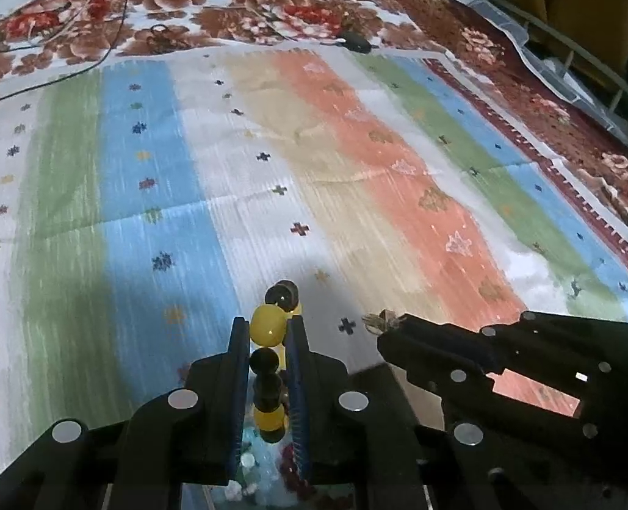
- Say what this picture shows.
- A black gripper holds a string of yellow and dark beads above a colourful striped cloth.
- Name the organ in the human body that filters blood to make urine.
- The kidney
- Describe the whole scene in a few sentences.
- A black gripper reaches in from the bottom of the view, with yellow and dark beads held between its jaws. Beneath it is a cloth with wide green, blue, white, beige and orange stripes, dotted with small star and flower-like motifs. Red and brown floral fabric lies beyond the cloth, with a thin dark cable at the upper left.
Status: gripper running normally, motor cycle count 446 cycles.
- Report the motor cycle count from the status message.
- 446 cycles
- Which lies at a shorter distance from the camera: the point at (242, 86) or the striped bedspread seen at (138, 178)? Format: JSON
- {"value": "striped bedspread seen at (138, 178)"}
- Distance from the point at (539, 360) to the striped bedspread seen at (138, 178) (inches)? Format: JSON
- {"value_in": 16.3}
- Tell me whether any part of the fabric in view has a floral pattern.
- Yes, some does.
